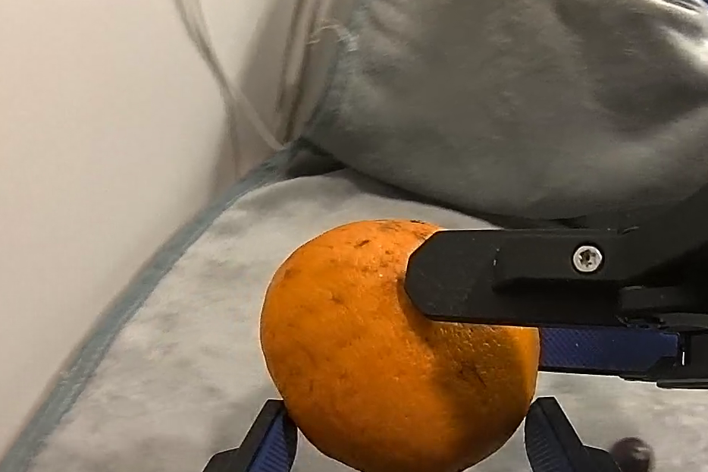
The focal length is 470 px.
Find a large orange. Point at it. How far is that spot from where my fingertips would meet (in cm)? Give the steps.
Where the fingertips would meet: pixel (411, 406), depth ≈ 13.1 cm
Large orange: pixel (405, 396), depth ≈ 9.6 cm
Ahead = object depth − fingertip depth = 9.6 − 13.1 = -3.5 cm
Right of the fingertips ≈ -0.1 cm
Down from the fingertips ≈ -1.1 cm
Distance = √(ahead² + right² + down²) = √((-3.5)² + (-0.1)² + (-1.1)²) = 3.7 cm
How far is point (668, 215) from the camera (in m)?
0.06
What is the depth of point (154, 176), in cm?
20.1
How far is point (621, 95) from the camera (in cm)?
26.6
